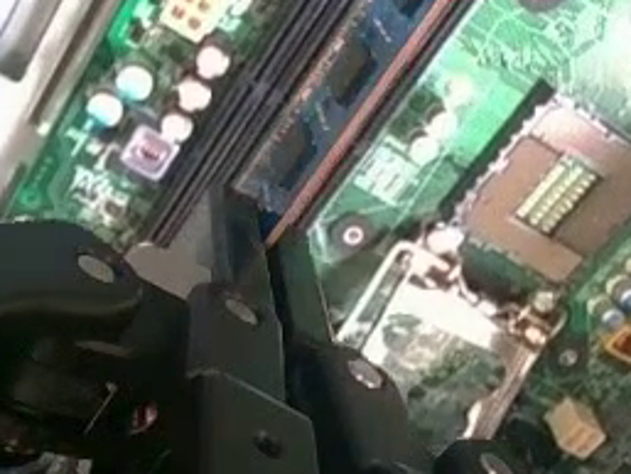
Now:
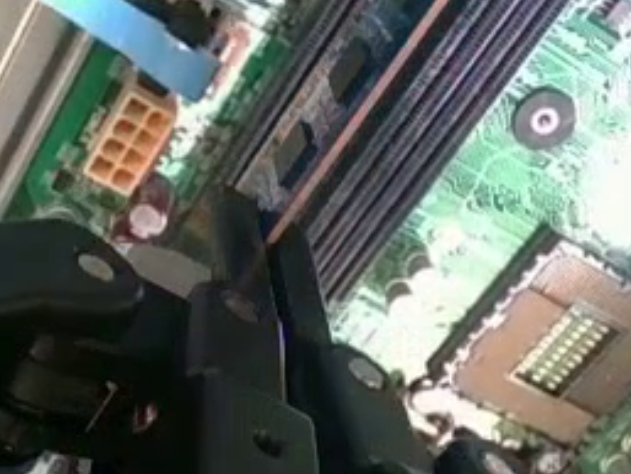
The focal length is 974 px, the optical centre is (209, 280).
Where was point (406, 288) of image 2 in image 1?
[425, 134]
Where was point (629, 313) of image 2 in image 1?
[613, 161]
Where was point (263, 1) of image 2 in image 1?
out of view
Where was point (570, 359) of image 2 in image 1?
[563, 205]
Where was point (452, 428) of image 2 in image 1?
[461, 264]
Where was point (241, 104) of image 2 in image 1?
out of view
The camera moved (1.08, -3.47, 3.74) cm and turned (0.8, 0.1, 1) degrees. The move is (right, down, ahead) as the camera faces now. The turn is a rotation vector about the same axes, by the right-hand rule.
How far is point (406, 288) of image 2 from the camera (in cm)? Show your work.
In image 1: (425, 134)
Lens distortion: small
Corrected for the turn = (425, 134) rotated by (-0.8, -0.1, -1) degrees = (420, 144)
Parallax in y = 144 - 288 = -144 px
Pixels from centre = 144 - 280 = -136 px
Depth = (focal length * move down - pixels from centre * move ahead) / parallax = (974 * (-3.47) - (-136) * 3.74) / (-144) = (-3379.78 - (-508.64)) / (-144) = -2871.14 / (-144) = 19.9 cm
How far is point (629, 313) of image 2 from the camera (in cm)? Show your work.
In image 1: (613, 161)
Lens distortion: small
Corrected for the turn = (613, 161) rotated by (-0.8, -0.1, -1) degrees = (608, 168)
Parallax in y = 168 - 313 = -145 px
Pixels from centre = 168 - 280 = -112 px
Depth = (focal length * move down - pixels from centre * move ahead) / parallax = (974 * (-3.47) - (-112) * 3.74) / (-145) = (-3379.78 - (-418.88)) / (-145) = -2960.9 / (-145) = 20.4 cm
